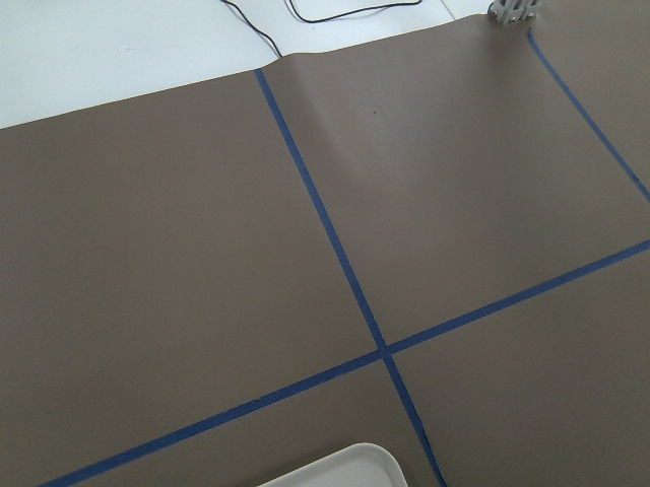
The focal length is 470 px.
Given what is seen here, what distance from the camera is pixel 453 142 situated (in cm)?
60.0

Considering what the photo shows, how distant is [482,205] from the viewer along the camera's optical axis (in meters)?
0.565

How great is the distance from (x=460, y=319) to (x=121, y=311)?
0.350 meters

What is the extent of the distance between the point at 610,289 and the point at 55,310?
59.5 cm

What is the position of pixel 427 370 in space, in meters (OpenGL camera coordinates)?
(0.102, -0.126, -0.476)

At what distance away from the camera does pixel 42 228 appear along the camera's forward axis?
1.650 ft

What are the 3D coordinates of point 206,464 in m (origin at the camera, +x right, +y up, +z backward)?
(-0.107, -0.196, -0.424)

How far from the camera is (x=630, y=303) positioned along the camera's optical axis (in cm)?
52.8

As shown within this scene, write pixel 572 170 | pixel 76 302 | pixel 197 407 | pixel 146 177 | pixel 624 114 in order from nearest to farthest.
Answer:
pixel 197 407 < pixel 76 302 < pixel 146 177 < pixel 572 170 < pixel 624 114

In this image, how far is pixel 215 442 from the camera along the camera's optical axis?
43.2cm

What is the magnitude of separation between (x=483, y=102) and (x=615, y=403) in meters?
0.393

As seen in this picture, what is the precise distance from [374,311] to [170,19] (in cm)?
61.7

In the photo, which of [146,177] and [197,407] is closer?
[197,407]

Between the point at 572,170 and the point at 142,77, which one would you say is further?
the point at 142,77

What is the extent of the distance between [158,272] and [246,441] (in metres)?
0.193

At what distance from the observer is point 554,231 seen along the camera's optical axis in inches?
21.99

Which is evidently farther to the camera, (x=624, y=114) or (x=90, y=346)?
(x=624, y=114)

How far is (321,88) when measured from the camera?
0.616 metres

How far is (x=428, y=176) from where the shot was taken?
0.575 metres

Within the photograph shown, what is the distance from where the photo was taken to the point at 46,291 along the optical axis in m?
0.475

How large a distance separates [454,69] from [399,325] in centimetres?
37.7

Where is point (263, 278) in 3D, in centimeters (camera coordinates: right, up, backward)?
(-6.6, -3.4, -50.2)

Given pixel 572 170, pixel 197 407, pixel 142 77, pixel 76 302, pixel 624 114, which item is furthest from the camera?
pixel 142 77
